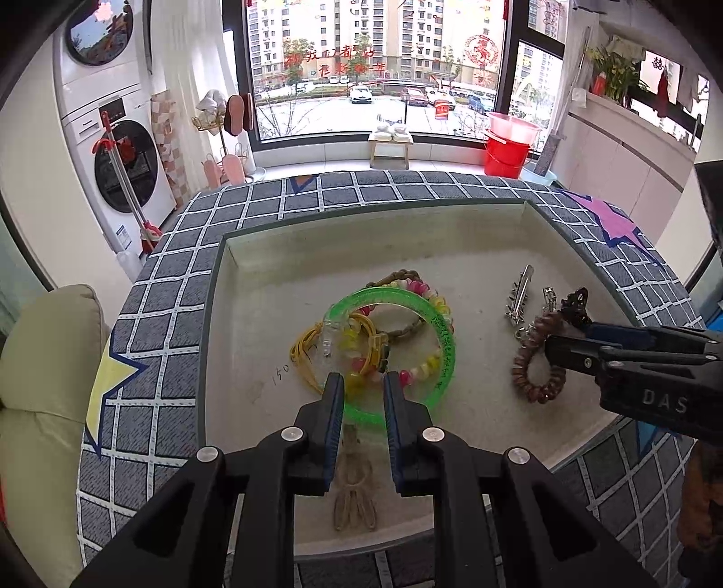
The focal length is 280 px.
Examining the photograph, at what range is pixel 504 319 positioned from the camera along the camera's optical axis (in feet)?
0.589

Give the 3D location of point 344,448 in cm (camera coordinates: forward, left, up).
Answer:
(12.6, 1.0, -6.9)

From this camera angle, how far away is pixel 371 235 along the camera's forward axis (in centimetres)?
21.9

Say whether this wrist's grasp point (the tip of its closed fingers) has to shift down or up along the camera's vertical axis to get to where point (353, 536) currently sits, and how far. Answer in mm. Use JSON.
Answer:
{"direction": "down", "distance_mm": 71}

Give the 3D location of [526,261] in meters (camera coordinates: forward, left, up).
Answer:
(0.222, -0.149, 0.044)

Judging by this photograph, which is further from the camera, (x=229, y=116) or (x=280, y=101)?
(x=280, y=101)

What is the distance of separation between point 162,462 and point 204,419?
6.1 centimetres

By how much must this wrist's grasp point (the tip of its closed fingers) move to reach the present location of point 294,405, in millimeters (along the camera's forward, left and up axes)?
(12, 38, -18)

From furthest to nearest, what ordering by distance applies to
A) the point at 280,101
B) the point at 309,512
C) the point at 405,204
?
the point at 280,101 → the point at 405,204 → the point at 309,512

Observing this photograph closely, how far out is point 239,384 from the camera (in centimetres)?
15.0

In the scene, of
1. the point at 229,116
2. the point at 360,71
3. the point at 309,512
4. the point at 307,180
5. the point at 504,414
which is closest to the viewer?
the point at 309,512

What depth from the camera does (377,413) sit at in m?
0.135

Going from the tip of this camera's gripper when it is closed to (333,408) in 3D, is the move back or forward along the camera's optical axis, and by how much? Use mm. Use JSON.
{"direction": "back", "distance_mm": 38}

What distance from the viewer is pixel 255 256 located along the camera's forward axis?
20.7cm

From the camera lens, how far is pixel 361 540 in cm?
9.6

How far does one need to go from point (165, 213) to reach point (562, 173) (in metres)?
2.661

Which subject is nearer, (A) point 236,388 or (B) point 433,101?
(A) point 236,388

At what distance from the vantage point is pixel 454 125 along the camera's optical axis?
1598 mm

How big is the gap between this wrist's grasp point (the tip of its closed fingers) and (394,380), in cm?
2.3

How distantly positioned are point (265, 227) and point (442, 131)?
197.9 cm

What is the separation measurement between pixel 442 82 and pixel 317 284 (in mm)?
1973

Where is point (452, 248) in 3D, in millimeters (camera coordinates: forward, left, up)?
(227, -76, 52)

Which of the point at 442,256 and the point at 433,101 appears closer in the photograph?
the point at 442,256

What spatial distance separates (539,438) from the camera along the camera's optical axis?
126mm

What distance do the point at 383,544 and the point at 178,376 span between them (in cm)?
15.8

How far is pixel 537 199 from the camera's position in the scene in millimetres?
314

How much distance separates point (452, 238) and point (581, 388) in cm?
16.4
